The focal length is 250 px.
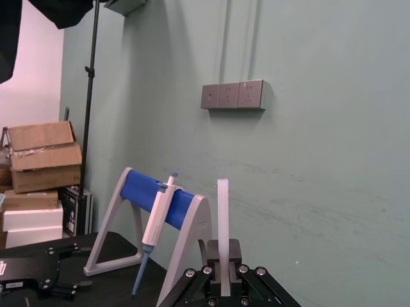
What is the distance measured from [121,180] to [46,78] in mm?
2128

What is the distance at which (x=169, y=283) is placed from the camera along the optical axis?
1.427ft

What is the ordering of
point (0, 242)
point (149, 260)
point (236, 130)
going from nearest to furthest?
point (149, 260)
point (236, 130)
point (0, 242)

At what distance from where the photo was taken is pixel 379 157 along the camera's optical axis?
57.6cm

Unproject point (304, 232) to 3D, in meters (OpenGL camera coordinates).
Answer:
(0.266, -0.204, -0.690)

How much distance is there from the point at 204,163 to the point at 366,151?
0.533 metres

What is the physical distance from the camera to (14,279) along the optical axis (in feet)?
1.266

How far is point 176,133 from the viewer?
3.546 ft

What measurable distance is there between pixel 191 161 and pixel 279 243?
1.486 ft

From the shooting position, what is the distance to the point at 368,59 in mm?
595

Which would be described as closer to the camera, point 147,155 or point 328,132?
point 328,132

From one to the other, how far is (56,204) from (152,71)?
1071mm

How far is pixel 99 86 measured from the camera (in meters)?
1.650

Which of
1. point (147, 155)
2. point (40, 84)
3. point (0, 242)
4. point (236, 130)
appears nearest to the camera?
point (236, 130)

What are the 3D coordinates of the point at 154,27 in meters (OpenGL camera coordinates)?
(-0.257, 0.636, -1.219)

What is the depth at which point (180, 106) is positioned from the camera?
1.068 meters

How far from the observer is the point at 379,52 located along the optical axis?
0.581 metres

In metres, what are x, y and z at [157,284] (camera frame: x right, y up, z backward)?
(-0.123, -0.312, -0.613)

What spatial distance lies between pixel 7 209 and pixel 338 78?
1815mm

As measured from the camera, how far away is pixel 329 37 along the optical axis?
65.7cm

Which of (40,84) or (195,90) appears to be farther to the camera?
(40,84)

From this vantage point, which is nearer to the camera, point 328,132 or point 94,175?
point 328,132

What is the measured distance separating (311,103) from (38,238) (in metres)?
1.692
